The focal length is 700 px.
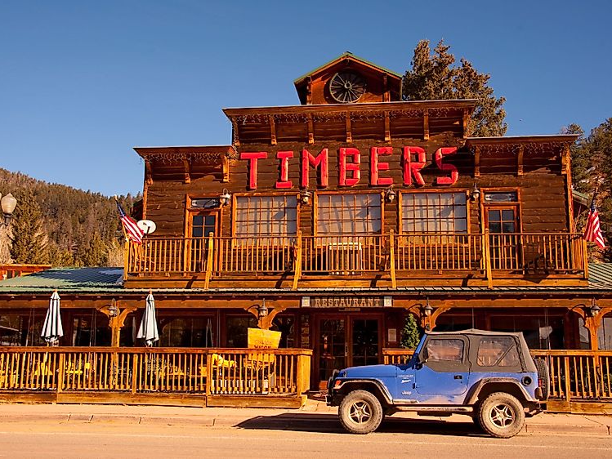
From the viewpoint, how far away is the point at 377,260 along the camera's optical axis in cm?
1895

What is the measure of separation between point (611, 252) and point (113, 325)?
28683mm

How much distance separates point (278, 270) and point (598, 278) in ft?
28.1

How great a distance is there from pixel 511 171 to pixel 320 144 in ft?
17.7

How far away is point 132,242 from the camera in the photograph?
61.5 feet

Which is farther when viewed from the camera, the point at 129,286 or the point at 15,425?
the point at 129,286

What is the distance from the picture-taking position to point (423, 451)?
387 inches

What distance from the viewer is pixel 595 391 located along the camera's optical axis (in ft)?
47.3

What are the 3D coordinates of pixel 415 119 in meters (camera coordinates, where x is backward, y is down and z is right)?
(-19.83, -3.13, 3.12)

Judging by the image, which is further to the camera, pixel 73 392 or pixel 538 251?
pixel 538 251

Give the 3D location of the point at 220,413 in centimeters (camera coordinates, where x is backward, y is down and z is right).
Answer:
(-1391, 369, -172)

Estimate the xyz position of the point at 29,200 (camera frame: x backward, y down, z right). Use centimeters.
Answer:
(-6363, -266, -2541)

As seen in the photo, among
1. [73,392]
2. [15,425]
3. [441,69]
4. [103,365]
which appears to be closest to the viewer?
[15,425]

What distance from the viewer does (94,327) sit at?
20.8 metres

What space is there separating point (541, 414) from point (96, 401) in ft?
31.0

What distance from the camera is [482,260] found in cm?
1782

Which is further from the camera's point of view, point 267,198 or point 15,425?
point 267,198

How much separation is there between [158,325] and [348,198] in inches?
258

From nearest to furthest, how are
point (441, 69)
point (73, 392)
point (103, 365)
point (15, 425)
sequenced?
point (15, 425), point (73, 392), point (103, 365), point (441, 69)

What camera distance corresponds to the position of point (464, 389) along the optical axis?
1150 centimetres

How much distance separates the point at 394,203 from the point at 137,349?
819 cm

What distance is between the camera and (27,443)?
34.3 feet

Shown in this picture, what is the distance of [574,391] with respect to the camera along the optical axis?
599 inches
